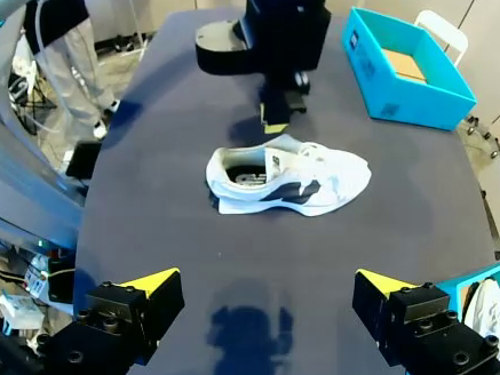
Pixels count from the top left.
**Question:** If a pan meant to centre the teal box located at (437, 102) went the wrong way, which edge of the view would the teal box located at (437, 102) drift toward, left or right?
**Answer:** right

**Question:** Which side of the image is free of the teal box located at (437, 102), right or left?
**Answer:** left

